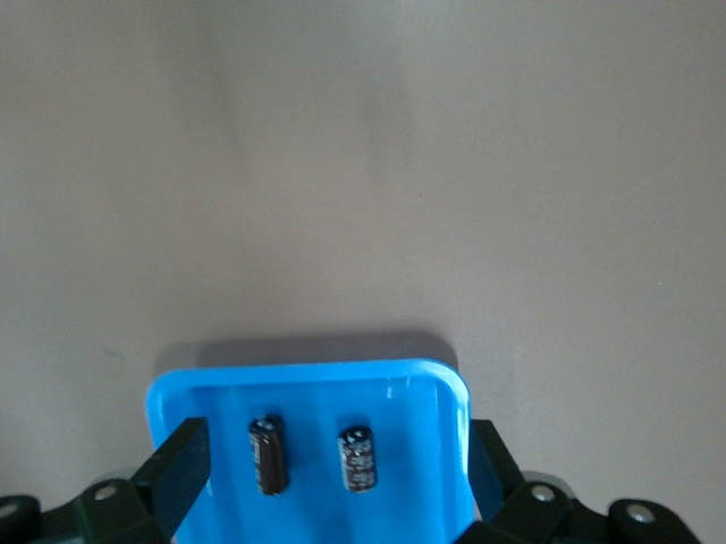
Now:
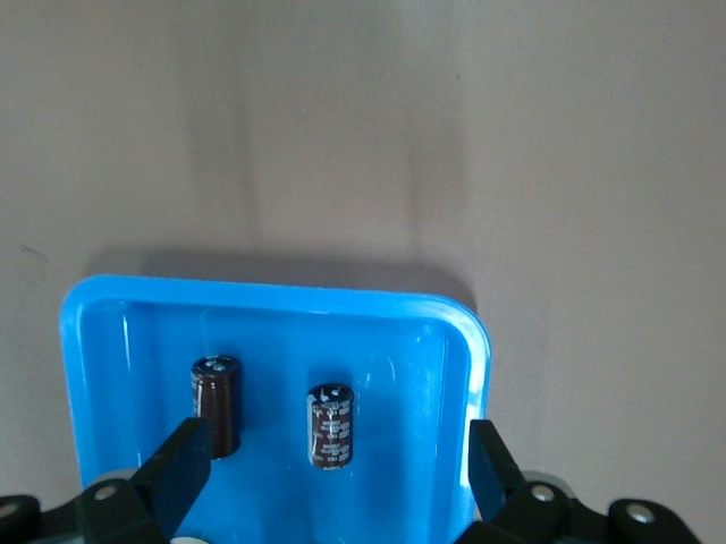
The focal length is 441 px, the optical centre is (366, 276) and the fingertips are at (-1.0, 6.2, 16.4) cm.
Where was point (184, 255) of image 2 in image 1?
[231, 346]
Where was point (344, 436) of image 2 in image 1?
[369, 466]
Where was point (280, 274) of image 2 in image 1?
[304, 351]
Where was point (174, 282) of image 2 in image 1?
[230, 373]
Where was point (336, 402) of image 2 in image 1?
[360, 442]
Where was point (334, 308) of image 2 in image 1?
[349, 376]
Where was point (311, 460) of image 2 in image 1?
[346, 487]
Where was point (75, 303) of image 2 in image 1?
[156, 393]
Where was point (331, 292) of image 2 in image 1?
[346, 365]
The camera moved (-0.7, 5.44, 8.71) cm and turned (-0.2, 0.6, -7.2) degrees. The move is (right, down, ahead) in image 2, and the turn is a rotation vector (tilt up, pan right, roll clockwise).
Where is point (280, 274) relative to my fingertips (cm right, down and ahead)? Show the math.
In image 1: (304, 351)
Lens distortion: small
Corrected for the turn = (304, 351) rotated by (0.2, -0.6, 7.2) degrees = (291, 341)
Parallax in y = 341 - 274 = 67 px
Pixels from centre = 341 - 276 = 65 px
Depth = (focal length * move down - pixels from centre * move ahead) / parallax = (441 * 5.44 - 65 * 8.71) / 67 = (2399.04 - 566.15) / 67 = 1832.89 / 67 = 27.4 cm
Right of the camera = (x - centre x) * depth / focal length = (280 - 366) * 27.4 / 441 = -5.3 cm
Down from the camera = (y - centre y) * depth / focal length = (274 - 276) * 27.4 / 441 = -0.1 cm
Offset = (right, down, depth) - fingertips = (-5.3, -0.1, 27.4) - (-1.0, 6.2, 16.4) = (-4.3, -6.3, 11.0) cm
Between the fingers? no
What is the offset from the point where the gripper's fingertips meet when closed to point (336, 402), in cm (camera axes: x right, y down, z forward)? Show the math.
In image 1: (360, 442)
Lens distortion: small
Corrected for the turn = (360, 442) rotated by (0.2, -0.6, 7.2) degrees = (335, 438)
Parallax in y = 438 - 402 = 36 px
Pixels from centre = 438 - 276 = 162 px
Depth = (focal length * move down - pixels from centre * move ahead) / parallax = (441 * 5.44 - 162 * 8.71) / 36 = (2399.04 - 1411.02) / 36 = 988.02 / 36 = 27.4 cm
Right of the camera = (x - centre x) * depth / focal length = (336 - 366) * 27.4 / 441 = -1.9 cm
Down from the camera = (y - centre y) * depth / focal length = (402 - 276) * 27.4 / 441 = 7.8 cm
Offset = (right, down, depth) - fingertips = (-1.9, 7.8, 27.4) - (-1.0, 6.2, 16.4) = (-0.9, 1.6, 11.0) cm
Between the fingers? no
